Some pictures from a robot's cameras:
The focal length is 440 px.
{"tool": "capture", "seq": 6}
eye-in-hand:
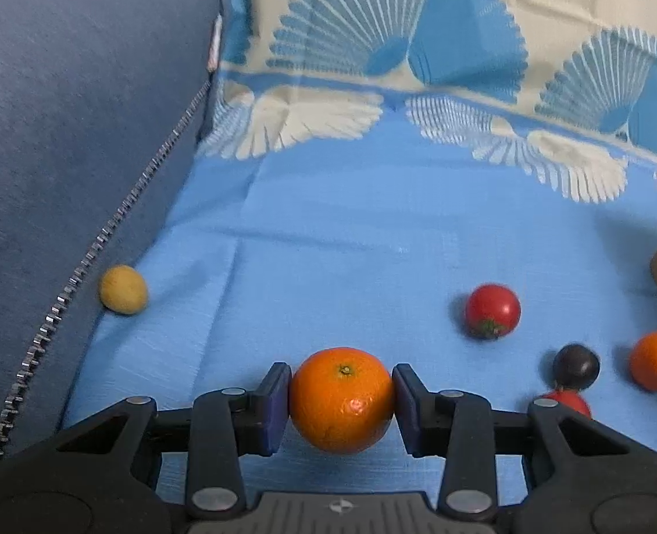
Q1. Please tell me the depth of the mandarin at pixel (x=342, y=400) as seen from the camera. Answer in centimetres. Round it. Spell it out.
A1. thirteen centimetres

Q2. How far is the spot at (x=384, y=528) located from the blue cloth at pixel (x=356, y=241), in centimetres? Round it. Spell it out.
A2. twenty-three centimetres

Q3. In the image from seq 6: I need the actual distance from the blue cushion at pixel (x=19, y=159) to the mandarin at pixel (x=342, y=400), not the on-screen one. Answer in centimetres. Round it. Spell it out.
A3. fifteen centimetres

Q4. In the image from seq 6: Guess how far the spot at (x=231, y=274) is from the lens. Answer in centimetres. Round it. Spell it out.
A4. twenty-five centimetres

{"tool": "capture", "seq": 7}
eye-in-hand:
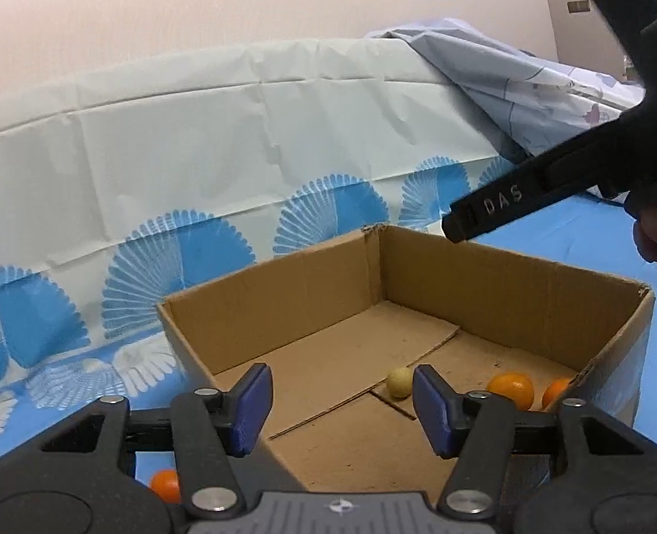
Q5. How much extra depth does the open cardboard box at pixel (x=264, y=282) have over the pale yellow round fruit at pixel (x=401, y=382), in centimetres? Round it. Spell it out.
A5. nine centimetres

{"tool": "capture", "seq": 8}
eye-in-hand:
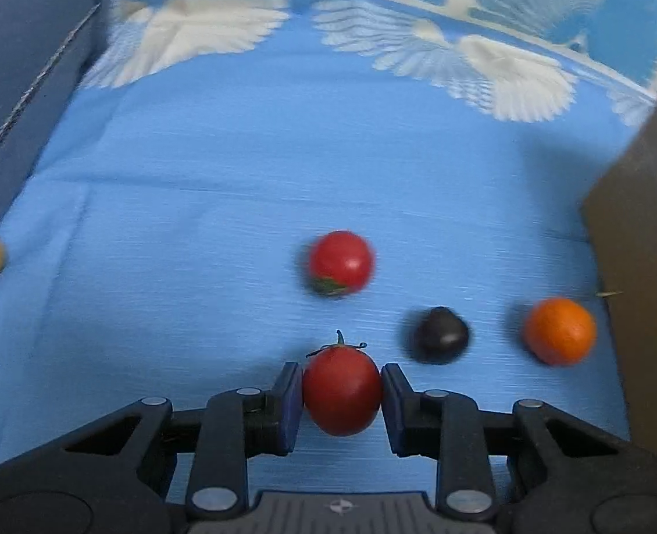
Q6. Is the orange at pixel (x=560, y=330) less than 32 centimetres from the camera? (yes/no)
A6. yes

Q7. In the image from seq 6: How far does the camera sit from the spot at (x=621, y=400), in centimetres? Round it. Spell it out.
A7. twenty-one centimetres

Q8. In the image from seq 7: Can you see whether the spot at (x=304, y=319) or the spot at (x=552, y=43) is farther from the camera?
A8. the spot at (x=552, y=43)

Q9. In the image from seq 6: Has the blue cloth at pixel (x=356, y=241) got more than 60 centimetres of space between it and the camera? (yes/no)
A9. no

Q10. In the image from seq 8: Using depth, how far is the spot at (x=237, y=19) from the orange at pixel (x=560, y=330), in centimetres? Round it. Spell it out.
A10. thirty-six centimetres

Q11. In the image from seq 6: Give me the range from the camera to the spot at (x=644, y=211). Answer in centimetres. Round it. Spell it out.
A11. thirty-six centimetres

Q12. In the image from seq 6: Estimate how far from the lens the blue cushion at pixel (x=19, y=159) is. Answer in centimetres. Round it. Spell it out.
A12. thirteen centimetres

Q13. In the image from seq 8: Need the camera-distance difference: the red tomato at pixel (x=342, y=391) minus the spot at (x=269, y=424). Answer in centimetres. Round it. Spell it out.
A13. four centimetres

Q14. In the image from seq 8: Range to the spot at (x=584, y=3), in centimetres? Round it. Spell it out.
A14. thirty-four centimetres

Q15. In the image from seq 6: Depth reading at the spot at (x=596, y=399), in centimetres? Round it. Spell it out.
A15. twenty-one centimetres

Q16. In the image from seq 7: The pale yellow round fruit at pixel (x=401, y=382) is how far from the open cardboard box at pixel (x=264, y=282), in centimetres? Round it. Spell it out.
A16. eighteen centimetres

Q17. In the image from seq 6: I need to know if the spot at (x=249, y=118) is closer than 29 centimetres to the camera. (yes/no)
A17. no

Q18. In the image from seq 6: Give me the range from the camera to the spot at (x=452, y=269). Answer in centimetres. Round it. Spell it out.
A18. twenty-seven centimetres

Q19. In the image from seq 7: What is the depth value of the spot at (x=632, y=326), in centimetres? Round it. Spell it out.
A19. twenty-three centimetres

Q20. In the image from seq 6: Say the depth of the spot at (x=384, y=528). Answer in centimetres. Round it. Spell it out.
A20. five centimetres

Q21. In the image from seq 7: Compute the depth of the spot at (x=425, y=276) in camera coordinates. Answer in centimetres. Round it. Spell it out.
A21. forty-nine centimetres

